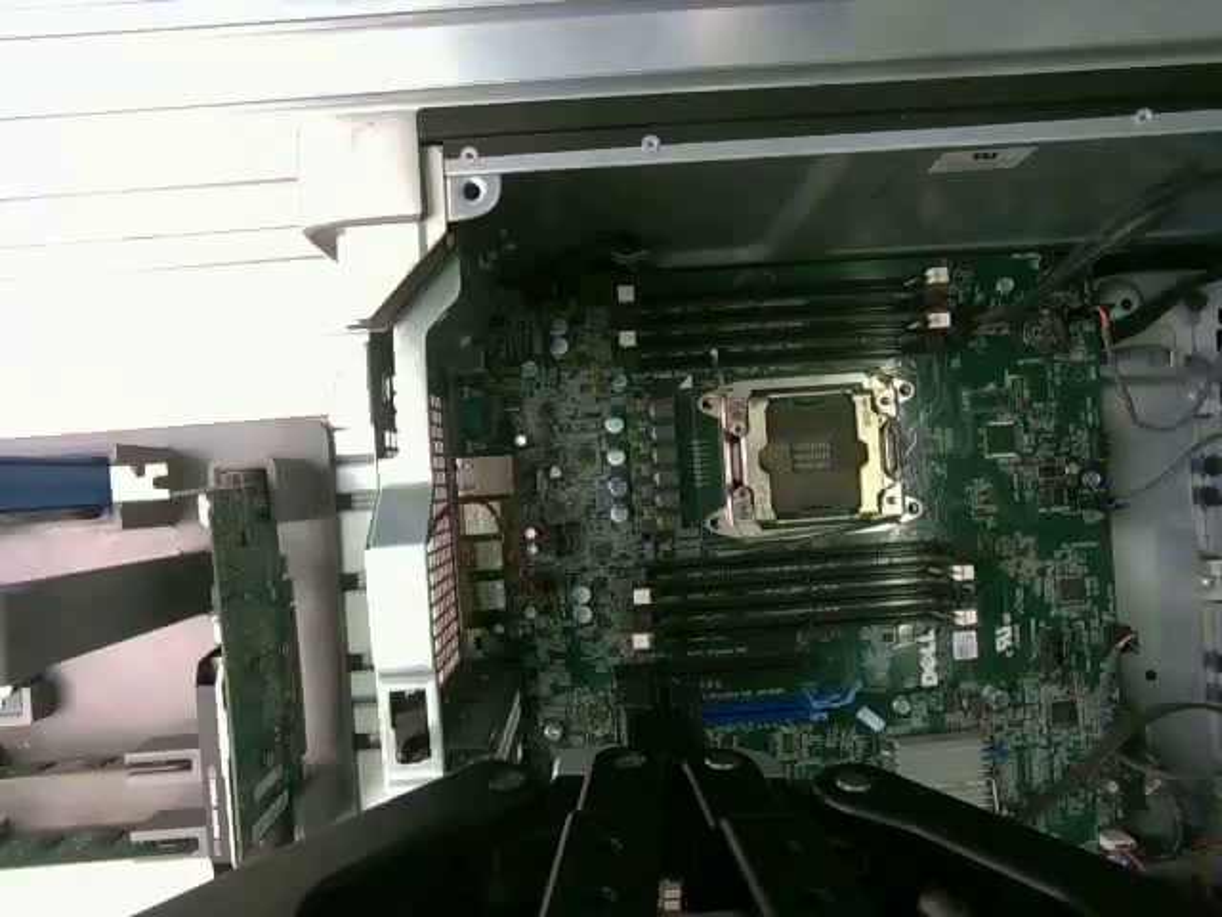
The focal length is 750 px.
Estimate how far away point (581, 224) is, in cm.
27.5
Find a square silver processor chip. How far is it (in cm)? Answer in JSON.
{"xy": [812, 449], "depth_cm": 35.3}
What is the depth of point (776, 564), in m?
0.353
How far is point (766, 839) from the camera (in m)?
0.084
